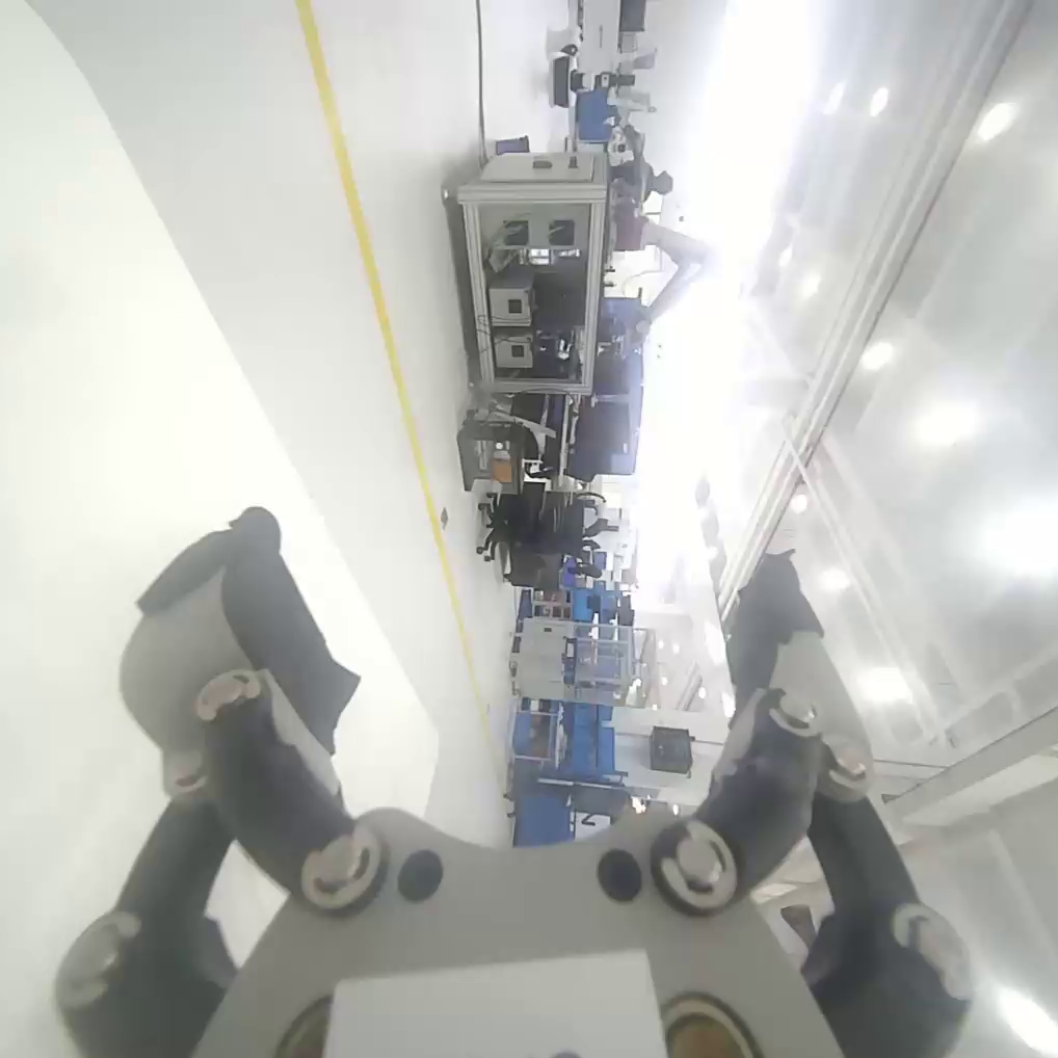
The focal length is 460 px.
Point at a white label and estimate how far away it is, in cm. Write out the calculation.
Location: (573, 1027)
Opposite edges: (331, 1024), (660, 1024)
Size in pixels = 660 - 331 = 329 px
Real size ~ 3.8 cm
Distance = focal length * real size / size in pixels = 460 * 3.8 / 329 = 5.3 cm
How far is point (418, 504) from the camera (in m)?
2.635
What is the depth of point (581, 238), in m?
2.705
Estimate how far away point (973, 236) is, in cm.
390.8
